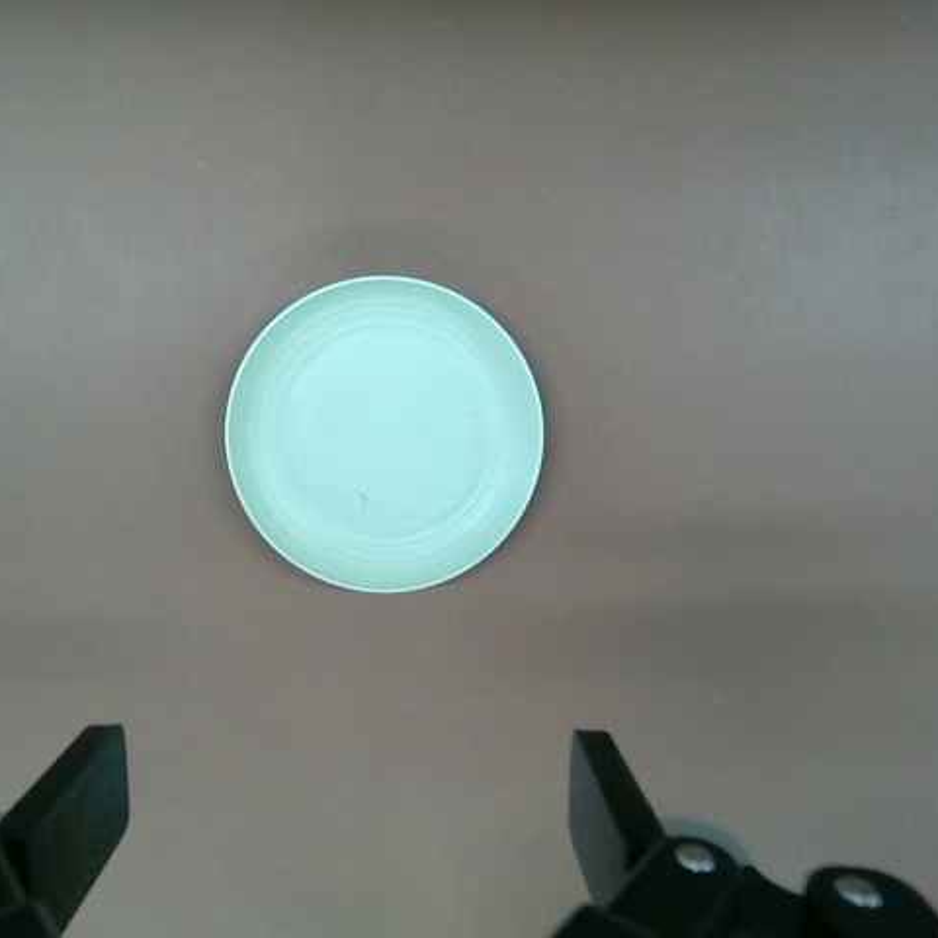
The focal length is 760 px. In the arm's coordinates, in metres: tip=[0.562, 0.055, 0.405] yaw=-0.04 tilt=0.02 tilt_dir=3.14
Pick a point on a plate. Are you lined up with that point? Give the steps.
Plate: pixel (385, 419)
Spot straight below the gripper: (398, 491)
Error right in the image ≈ -0.009 m
Error up in the image ≈ 0.053 m
Image right, in the arm's axes = (cos(yaw), sin(yaw)) = (cos(-0.04), sin(-0.04)) = (0.999, -0.040)
Image up, in the arm's axes = (-sin(yaw), cos(yaw)) = (0.040, 0.999)
Move = error right * image right + error up * image up = -0.009 * (0.999, -0.040) + 0.053 * (0.040, 0.999) = (-0.007, 0.053) m
Target = tip + move = (0.562, 0.055) + (-0.007, 0.053) = (0.555, 0.108) m
Length of the move = sqrt((-0.007)^2 + 0.053^2) = 0.053 m
Lined up (within 0.02 m)? 0.053 >= 0.02, so no
